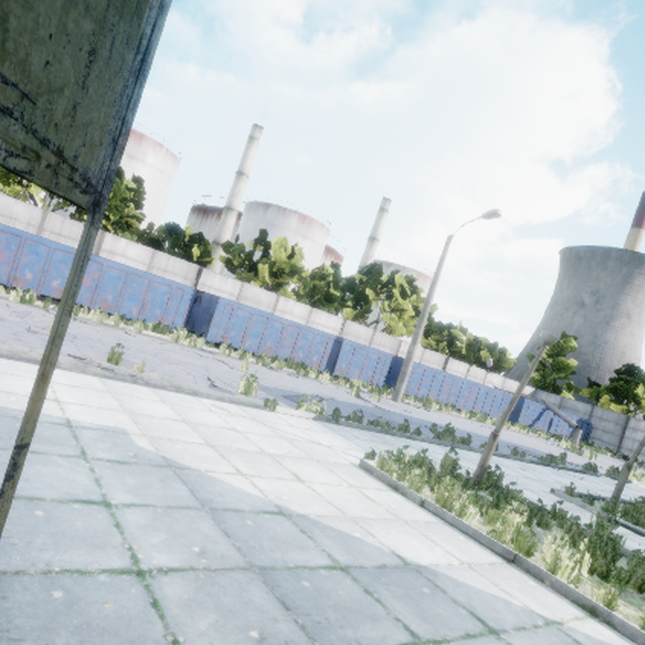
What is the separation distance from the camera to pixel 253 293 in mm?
30689

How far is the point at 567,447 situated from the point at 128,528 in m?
34.0

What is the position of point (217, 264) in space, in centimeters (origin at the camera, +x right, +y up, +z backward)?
(-1380, 744, -6206)

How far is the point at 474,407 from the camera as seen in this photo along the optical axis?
34717 mm

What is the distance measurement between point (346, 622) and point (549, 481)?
1366 centimetres

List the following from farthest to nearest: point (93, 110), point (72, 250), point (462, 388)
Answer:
point (462, 388), point (72, 250), point (93, 110)

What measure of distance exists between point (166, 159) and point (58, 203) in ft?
109

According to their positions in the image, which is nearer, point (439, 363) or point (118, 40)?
point (118, 40)

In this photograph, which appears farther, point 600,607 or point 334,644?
point 600,607

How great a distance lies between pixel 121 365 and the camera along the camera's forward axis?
34.0 feet

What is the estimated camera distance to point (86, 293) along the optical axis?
18.2m

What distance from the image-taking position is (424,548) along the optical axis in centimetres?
592

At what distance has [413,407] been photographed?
25.7 m

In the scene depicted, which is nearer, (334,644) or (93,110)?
(93,110)

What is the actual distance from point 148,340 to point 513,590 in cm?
1380

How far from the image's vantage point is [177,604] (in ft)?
10.4

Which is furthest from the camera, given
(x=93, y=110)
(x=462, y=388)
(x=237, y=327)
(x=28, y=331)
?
(x=462, y=388)

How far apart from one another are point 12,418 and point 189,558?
9.96ft

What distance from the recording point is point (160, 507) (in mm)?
4468

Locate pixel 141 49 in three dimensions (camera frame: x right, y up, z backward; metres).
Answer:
(-0.74, 1.10, -1.91)

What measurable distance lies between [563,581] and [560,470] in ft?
48.2

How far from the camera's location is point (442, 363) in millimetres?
43023

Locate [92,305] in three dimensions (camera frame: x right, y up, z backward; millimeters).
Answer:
(-9105, 649, -18365)
